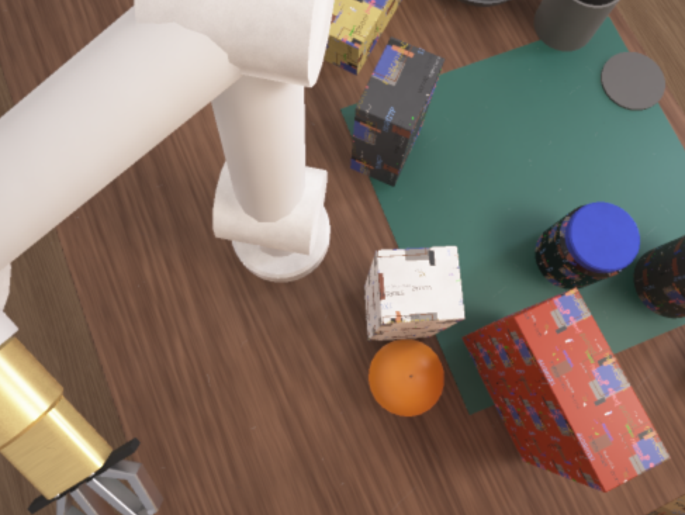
Please give distance of the spot at pixel column 557, row 466 from the jar @ column 587, row 245.
The distance is about 22.5cm.
What's the range from the camera to the box @ column 412, row 293?
Roughly 51.7cm from the viewpoint.
In this picture, how far from the camera is the jar @ column 587, row 245?
About 62.3cm.
From where this photo was taken, how far away is the spot at pixel column 511, row 443?
Roughly 68.4cm.
From the camera, how far is the spot at pixel column 390, row 363?
Looks like 63.1cm.
In this picture, how far from the camera is the spot at pixel column 49, row 196?
About 34.8cm.
camera to the spot at pixel column 343, row 213 distance pls
Approximately 73.9cm.
